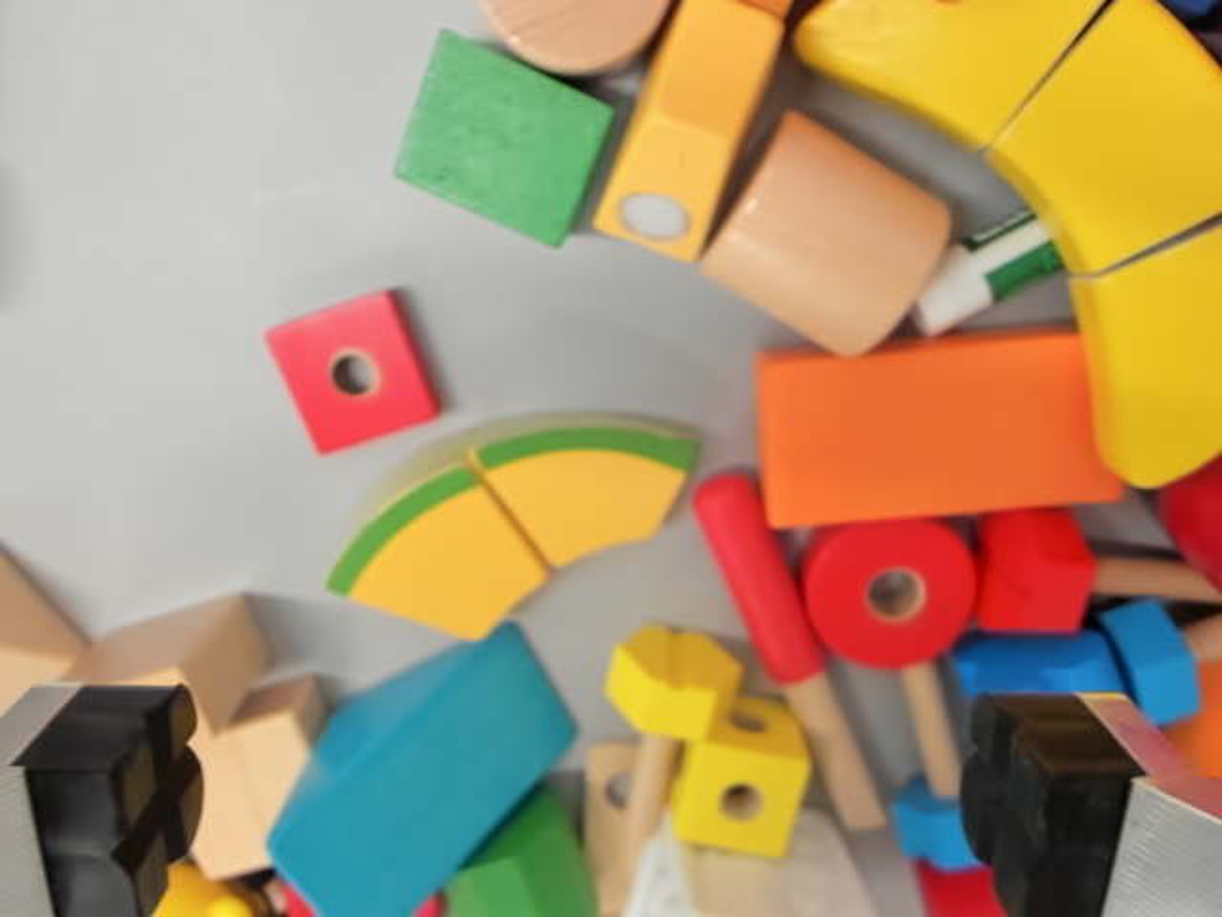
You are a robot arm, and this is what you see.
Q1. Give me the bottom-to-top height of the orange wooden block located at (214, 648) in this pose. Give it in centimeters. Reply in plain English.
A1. Its top is 4.3 cm up.

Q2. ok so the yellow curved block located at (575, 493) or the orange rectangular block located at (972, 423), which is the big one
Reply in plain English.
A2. I'd go with the orange rectangular block.

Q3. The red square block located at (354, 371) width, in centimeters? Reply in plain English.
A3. It measures about 3.3 cm.

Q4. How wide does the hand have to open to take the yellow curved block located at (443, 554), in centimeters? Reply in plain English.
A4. My estimate is 3.8 cm.

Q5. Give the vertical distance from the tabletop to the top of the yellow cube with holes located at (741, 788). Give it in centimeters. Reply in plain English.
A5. It reaches 3.2 cm.

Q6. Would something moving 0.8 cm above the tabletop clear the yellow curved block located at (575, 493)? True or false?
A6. False.

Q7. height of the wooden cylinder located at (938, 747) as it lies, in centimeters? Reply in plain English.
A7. It's 1.9 cm tall.

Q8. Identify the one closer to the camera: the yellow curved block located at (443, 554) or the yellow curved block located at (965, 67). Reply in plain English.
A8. Should be the yellow curved block located at (965, 67).

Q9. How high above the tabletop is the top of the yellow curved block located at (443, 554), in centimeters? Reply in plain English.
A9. Its top is 2.6 cm up.

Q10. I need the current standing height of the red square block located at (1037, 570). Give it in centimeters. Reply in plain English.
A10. It's 3.3 cm tall.

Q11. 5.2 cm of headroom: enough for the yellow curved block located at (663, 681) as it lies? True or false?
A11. True.

